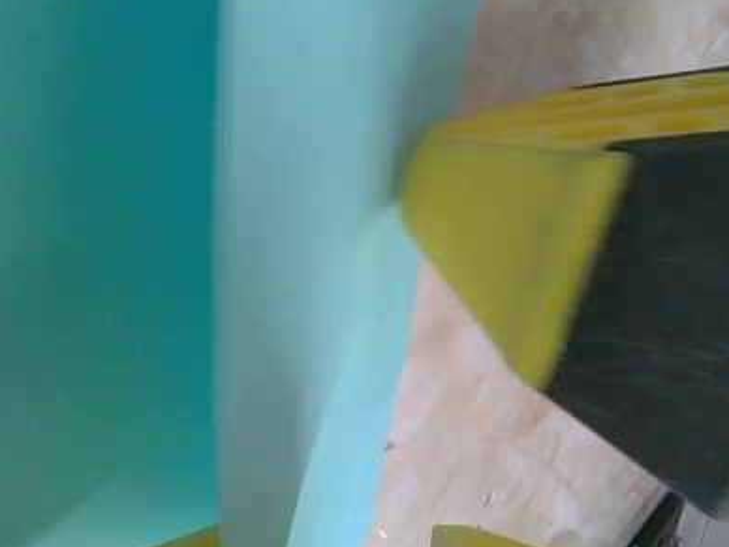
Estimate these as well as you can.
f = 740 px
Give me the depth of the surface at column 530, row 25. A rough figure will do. about 16 centimeters
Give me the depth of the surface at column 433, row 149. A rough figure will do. about 11 centimeters
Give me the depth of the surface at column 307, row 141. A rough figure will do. about 10 centimeters
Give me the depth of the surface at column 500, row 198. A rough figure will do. about 9 centimeters
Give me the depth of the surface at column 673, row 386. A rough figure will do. about 9 centimeters
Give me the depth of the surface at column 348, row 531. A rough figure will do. about 15 centimeters
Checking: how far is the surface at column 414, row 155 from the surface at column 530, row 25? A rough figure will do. about 6 centimeters
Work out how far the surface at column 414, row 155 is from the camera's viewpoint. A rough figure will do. about 11 centimeters
